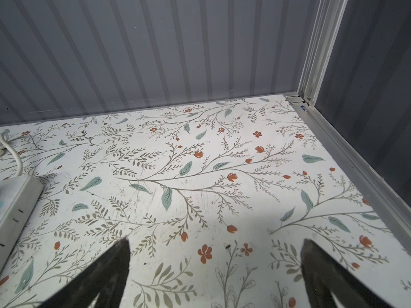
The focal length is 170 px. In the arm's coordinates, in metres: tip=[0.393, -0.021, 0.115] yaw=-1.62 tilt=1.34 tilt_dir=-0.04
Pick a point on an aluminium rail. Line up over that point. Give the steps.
Aluminium rail: pixel (378, 181)
Going straight down, the gripper lands at: (219, 298)
Error right in the image ≈ 0.261 m
Error up in the image ≈ 0.141 m
Image right, in the arm's axes = (cos(yaw), sin(yaw)) = (cos(-1.62), sin(-1.62)) = (-0.049, -0.999)
Image up, in the arm's axes = (-sin(yaw), cos(yaw)) = (0.999, -0.049)
Move = error right × image right + error up × image up = 0.261 × (-0.049, -0.999) + 0.141 × (0.999, -0.049) = (0.128, -0.268) m
Target = tip + move = (0.393, -0.021) + (0.128, -0.268) = (0.521, -0.289) m
Length of the move = √(0.128² + (-0.268)²) = 0.297 m
Lined up before the move (within 0.02 m)? 0.297 ≥ 0.02, so no
